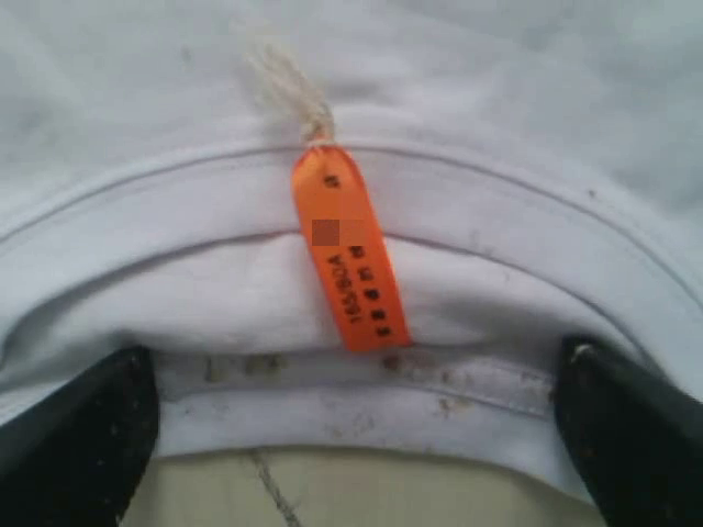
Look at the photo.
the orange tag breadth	13 millimeters.
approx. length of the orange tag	41 millimeters.
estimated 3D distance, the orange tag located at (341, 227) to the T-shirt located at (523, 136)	45 millimeters.
